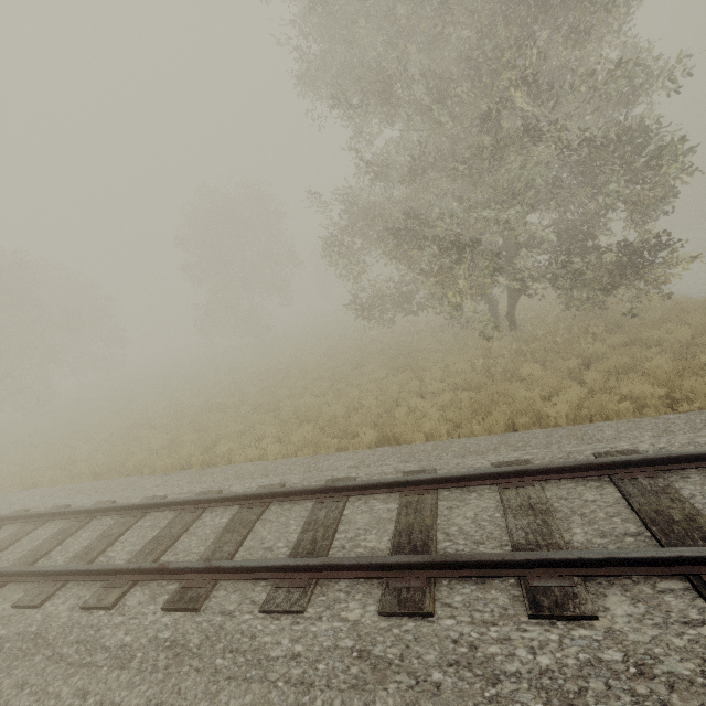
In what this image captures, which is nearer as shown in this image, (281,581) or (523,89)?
(281,581)

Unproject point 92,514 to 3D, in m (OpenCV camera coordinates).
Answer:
(-5.35, 3.31, 7.24)

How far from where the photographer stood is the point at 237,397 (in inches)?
608

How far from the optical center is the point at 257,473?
7.62 metres

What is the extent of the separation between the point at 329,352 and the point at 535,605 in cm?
1732

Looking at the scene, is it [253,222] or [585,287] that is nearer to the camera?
[585,287]

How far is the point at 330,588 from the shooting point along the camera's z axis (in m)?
4.04

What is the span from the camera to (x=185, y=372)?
93.2 ft

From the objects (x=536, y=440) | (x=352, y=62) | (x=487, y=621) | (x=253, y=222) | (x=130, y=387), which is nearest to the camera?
(x=487, y=621)

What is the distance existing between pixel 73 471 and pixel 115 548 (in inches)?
301

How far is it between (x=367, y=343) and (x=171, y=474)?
1308 centimetres

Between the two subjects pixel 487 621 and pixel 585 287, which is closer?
pixel 487 621

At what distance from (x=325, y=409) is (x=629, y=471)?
7.38 meters

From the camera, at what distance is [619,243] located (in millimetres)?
9680

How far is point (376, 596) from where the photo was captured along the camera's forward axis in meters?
3.79

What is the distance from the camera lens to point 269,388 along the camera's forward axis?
50.2 ft

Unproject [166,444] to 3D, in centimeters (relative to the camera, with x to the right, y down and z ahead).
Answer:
(-637, 310, 1202)

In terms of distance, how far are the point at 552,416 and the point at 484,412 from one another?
1463 mm

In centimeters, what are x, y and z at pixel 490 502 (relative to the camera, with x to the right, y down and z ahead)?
(184, 200, 473)

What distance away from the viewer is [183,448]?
10.5 m

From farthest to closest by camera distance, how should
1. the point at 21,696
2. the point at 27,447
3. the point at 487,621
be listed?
the point at 27,447 > the point at 21,696 > the point at 487,621

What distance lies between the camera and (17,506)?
901 centimetres

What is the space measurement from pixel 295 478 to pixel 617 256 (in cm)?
1067
